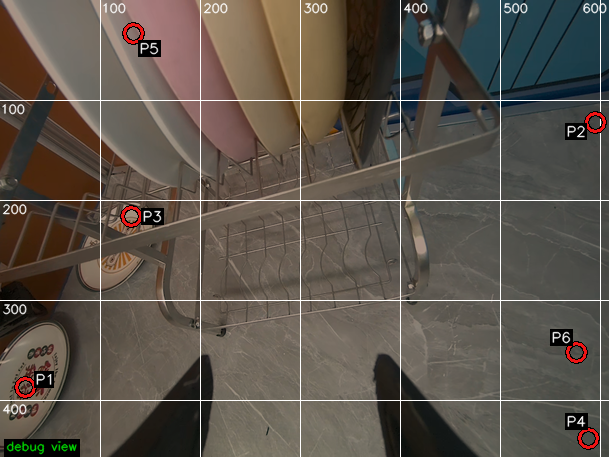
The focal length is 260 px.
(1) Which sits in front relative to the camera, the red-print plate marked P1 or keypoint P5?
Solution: Keypoint P5.
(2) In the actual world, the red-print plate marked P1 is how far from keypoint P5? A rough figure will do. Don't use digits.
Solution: Seventy-two centimetres.
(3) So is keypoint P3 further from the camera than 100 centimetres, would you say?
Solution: No.
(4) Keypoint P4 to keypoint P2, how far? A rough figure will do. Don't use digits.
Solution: Forty-two centimetres.
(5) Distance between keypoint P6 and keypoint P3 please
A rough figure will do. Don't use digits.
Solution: Seventy-nine centimetres.
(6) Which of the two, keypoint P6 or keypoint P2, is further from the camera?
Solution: Keypoint P2.
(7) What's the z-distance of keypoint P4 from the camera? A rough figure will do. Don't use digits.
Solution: Thirty centimetres.
